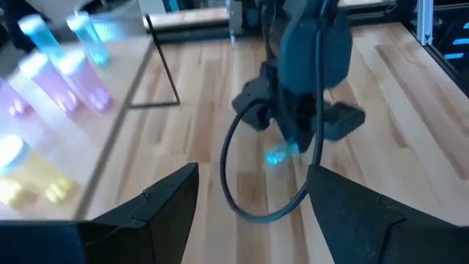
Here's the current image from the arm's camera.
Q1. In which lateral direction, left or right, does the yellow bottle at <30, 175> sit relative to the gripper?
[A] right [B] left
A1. B

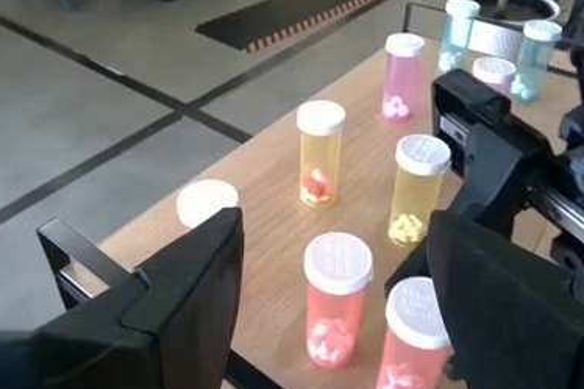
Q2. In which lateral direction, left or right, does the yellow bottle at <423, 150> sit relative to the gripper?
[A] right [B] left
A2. A

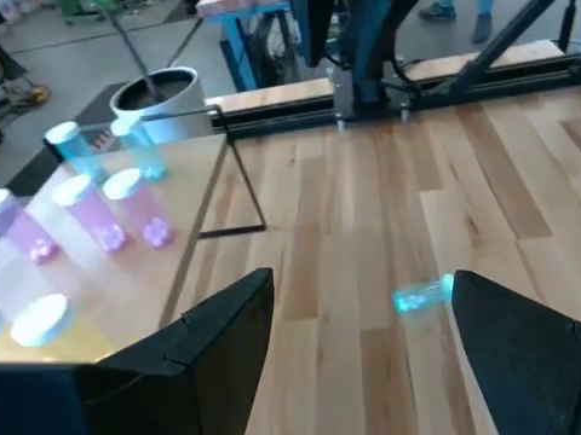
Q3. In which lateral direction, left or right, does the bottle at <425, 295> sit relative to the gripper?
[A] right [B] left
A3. A

